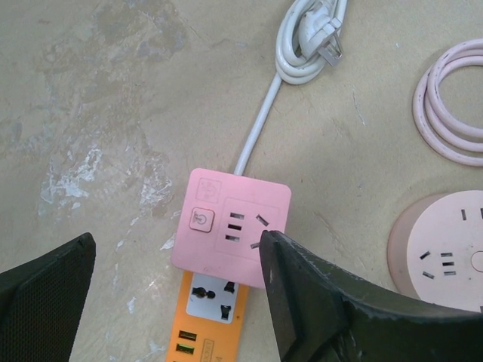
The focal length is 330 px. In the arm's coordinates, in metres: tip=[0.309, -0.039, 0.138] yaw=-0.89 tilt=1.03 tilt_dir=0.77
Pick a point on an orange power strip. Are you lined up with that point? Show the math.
Orange power strip: at (211, 317)
Going straight down, the gripper lands at: (193, 238)
Offset right in the picture ≈ 0.005 m
Offset up in the picture ≈ -0.056 m
Picture right, in the arm's axes = (cos(yaw), sin(yaw)) = (cos(-0.89), sin(-0.89)) = (0.629, -0.777)
Picture up, in the arm's axes = (-sin(yaw), cos(yaw)) = (0.777, 0.629)
Move = offset right · picture right + offset up · picture up = 0.005 · (0.629, -0.777) + (-0.056) · (0.777, 0.629) = (-0.040, -0.039) m
New position = tip + move = (0.309, -0.039) + (-0.040, -0.039) = (0.269, -0.078) m
Distance to move = √((-0.040)² + (-0.039)²) = 0.056 m
Lined up (within 0.02 m)? 0.056 ≥ 0.02, so no
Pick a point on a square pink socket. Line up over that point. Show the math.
Square pink socket: at (231, 227)
Going straight down, the gripper lands at: (193, 238)
Offset right in the picture ≈ 0.021 m
Offset up in the picture ≈ 0.006 m
Picture right, in the arm's axes = (cos(yaw), sin(yaw)) = (cos(-0.89), sin(-0.89)) = (0.629, -0.777)
Picture up, in the arm's axes = (-sin(yaw), cos(yaw)) = (0.777, 0.629)
Move = offset right · picture right + offset up · picture up = 0.021 · (0.629, -0.777) + 0.006 · (0.777, 0.629) = (0.018, -0.013) m
New position = tip + move = (0.309, -0.039) + (0.018, -0.013) = (0.327, -0.052) m
Distance to move = √(0.018² + (-0.013)²) = 0.022 m
Already lined up (within 0.02 m)? 0.022 ≥ 0.02, so no
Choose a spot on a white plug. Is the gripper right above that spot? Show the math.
White plug: at (324, 36)
Going straight down, the gripper lands at: (193, 238)
Offset right in the picture ≈ 0.091 m
Offset up in the picture ≈ 0.149 m
Picture right, in the arm's axes = (cos(yaw), sin(yaw)) = (cos(-0.89), sin(-0.89)) = (0.629, -0.777)
Picture up, in the arm's axes = (-sin(yaw), cos(yaw)) = (0.777, 0.629)
Move = offset right · picture right + offset up · picture up = 0.091 · (0.629, -0.777) + 0.149 · (0.777, 0.629) = (0.173, 0.023) m
New position = tip + move = (0.309, -0.039) + (0.173, 0.023) = (0.482, -0.016) m
Distance to move = √(0.173² + 0.023²) = 0.175 m
Lined up (within 0.02 m)? 0.175 ≥ 0.02, so no
